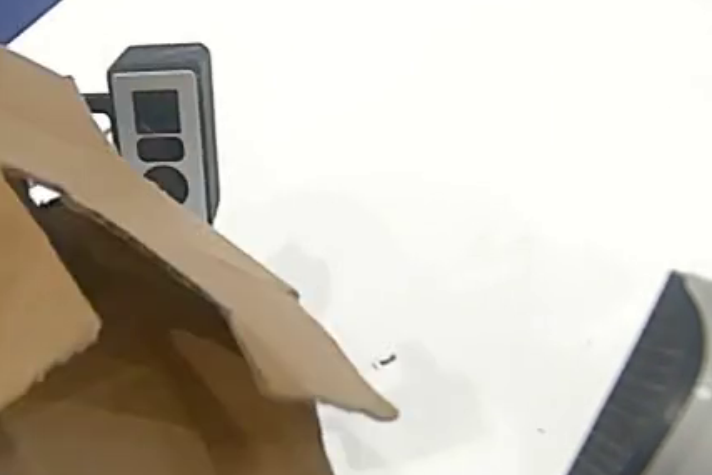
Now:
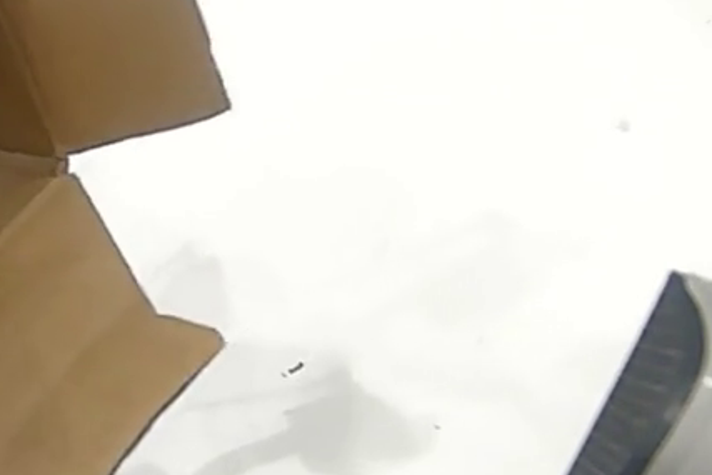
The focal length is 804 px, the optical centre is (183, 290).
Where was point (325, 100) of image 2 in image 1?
[420, 87]
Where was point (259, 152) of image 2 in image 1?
[348, 137]
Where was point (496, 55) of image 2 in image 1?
[605, 50]
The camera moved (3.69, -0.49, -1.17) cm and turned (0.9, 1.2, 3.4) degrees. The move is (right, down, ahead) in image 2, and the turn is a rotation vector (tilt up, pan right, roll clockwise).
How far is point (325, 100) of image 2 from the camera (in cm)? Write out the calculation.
Match in image 1: (420, 87)
Lens distortion: small
With the camera's turn undone = (420, 87) rotated by (-0.9, -1.2, -3.4) degrees = (389, 88)
Parallax in x = 389 - 325 = 64 px
Pixels from centre = 389 - 183 = 206 px
Depth = (focal length * move right - pixels from centre * move ahead) / parallax = (804 * 3.69 - 206 * (-1.17)) / 64 = (2966.76 - (-241.02)) / 64 = 3207.78 / 64 = 50.1 cm
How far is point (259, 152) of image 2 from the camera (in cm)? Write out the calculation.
Match in image 1: (348, 137)
Lens distortion: small
With the camera's turn undone = (348, 137) rotated by (-0.9, -1.2, -3.4) degrees = (321, 142)
Parallax in x = 321 - 259 = 62 px
Pixels from centre = 321 - 183 = 138 px
Depth = (focal length * move right - pixels from centre * move ahead) / parallax = (804 * 3.69 - 138 * (-1.17)) / 62 = (2966.76 - (-161.46)) / 62 = 3128.22 / 62 = 50.5 cm
